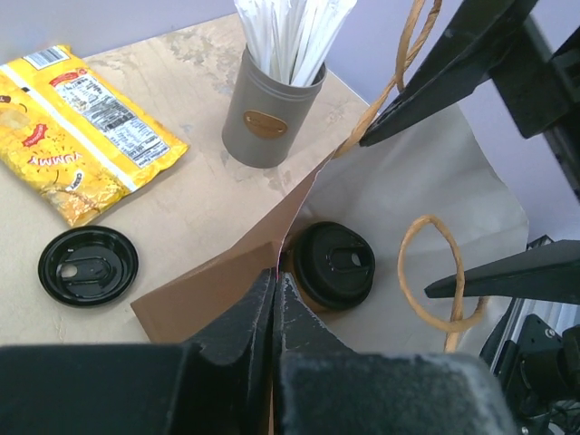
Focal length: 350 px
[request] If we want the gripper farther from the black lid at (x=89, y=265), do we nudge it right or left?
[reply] right
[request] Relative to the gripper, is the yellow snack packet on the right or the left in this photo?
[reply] left
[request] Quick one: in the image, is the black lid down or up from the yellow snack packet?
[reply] down
